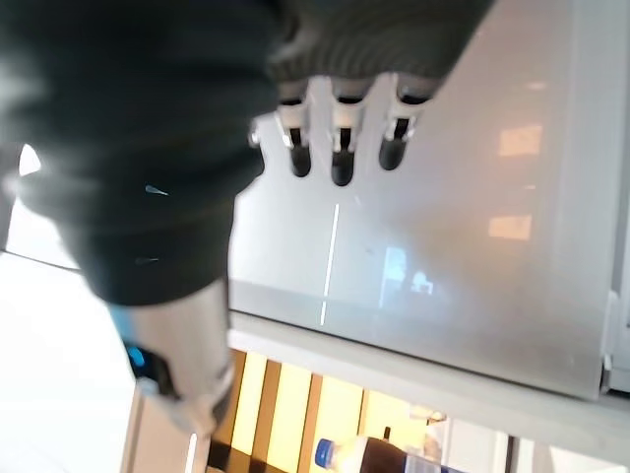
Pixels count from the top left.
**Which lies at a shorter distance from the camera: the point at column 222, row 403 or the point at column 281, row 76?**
The point at column 281, row 76.

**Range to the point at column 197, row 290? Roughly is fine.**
3 inches.

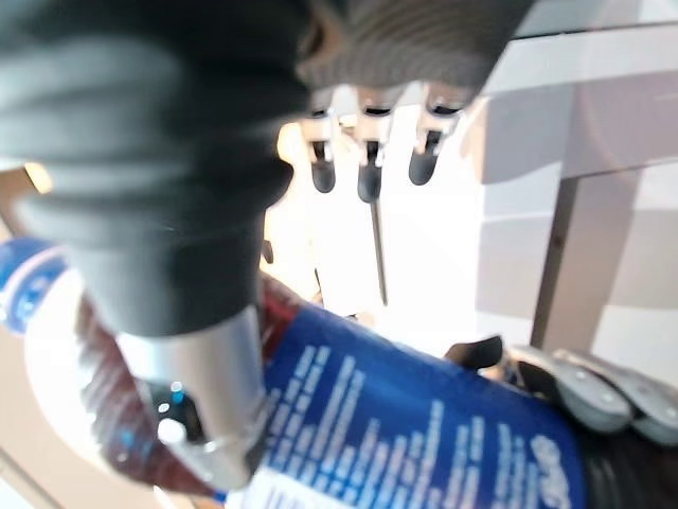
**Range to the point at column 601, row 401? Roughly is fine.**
4 inches.

